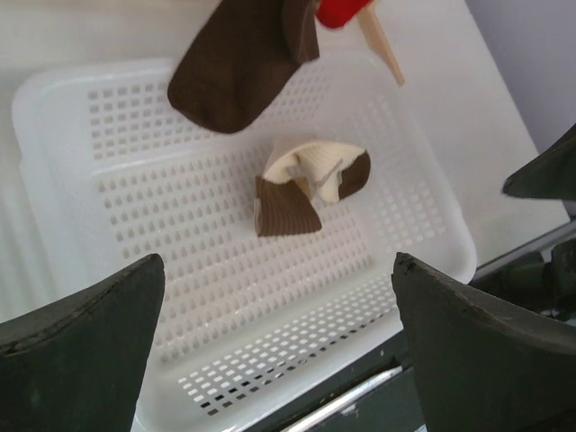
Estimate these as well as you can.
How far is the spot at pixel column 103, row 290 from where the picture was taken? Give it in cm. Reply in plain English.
10.5 cm.
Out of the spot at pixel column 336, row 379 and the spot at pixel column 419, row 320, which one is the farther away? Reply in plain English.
The spot at pixel column 336, row 379 is the more distant one.
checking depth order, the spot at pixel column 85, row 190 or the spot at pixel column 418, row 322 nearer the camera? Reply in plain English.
The spot at pixel column 418, row 322 is in front.
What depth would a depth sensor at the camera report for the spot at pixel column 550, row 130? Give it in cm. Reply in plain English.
I'd estimate 74.3 cm.
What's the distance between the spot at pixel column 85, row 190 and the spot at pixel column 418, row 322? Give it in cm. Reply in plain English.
It comes to 30.1 cm.
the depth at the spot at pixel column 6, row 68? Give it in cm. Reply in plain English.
The camera is 34.0 cm from the spot at pixel column 6, row 68.
